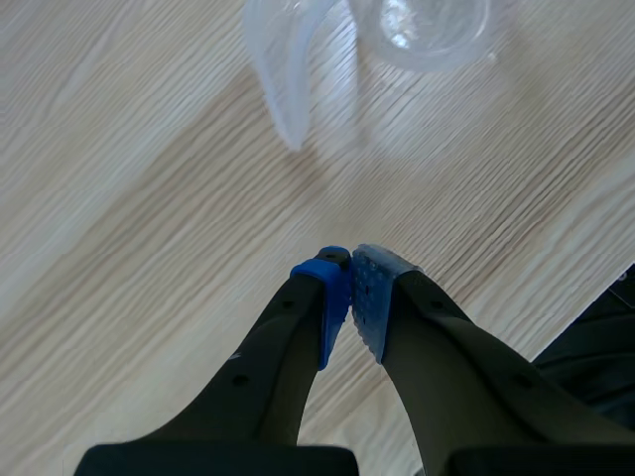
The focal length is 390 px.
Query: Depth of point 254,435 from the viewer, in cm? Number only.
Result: 5.6
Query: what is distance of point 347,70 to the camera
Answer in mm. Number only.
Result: 198
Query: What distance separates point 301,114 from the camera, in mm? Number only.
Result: 200
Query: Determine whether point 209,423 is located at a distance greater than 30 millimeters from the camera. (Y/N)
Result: Y
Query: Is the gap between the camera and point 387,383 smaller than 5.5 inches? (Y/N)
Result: N
